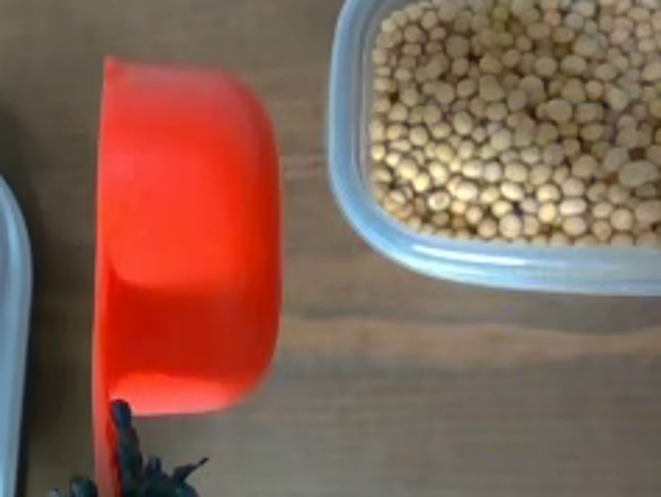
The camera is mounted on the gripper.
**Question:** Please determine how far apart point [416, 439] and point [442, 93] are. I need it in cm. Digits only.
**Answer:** 12.3

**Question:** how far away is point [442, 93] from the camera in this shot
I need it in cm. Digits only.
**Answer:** 31.7

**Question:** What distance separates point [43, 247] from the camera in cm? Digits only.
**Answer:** 38.5

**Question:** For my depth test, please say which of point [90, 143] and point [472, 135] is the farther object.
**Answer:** point [90, 143]

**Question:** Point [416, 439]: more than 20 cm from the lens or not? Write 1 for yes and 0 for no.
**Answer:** 1

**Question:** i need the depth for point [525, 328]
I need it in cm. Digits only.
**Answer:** 35.0

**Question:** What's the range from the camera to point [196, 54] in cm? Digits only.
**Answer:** 39.9

